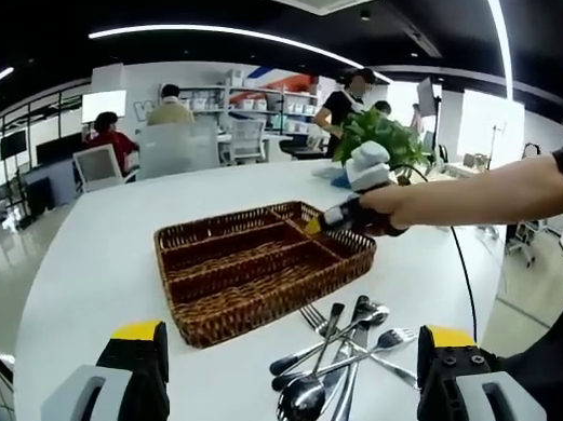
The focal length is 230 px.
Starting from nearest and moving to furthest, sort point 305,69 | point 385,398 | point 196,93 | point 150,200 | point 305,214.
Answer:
point 385,398 → point 305,214 → point 150,200 → point 196,93 → point 305,69

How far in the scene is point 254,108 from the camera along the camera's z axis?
13.811ft

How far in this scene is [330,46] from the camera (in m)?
3.762

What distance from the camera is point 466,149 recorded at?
361.4 cm

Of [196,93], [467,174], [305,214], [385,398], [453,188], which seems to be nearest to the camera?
[385,398]

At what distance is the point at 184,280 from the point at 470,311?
470mm

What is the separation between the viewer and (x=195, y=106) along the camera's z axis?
376.9cm

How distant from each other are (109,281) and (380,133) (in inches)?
32.51

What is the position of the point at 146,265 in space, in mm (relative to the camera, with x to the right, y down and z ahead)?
(-259, 102, 372)

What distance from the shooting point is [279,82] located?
4.456 meters

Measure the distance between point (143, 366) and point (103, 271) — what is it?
0.402 m

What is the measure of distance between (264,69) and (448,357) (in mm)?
5170

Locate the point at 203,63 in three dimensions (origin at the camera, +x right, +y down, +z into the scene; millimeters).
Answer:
(-1585, -2914, 3646)

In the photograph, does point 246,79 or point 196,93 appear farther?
point 246,79

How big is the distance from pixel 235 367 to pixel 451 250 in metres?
0.544

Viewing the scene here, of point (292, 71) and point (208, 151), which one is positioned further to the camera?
point (292, 71)

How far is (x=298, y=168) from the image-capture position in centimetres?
113.8

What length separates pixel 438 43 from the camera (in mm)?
2541

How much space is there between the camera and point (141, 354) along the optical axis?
6.3cm

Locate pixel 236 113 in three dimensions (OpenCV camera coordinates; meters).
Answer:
(-0.900, -1.875, 4.098)

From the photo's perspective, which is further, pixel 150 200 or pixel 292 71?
pixel 292 71

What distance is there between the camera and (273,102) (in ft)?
14.265

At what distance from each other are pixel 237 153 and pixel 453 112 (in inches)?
185.17
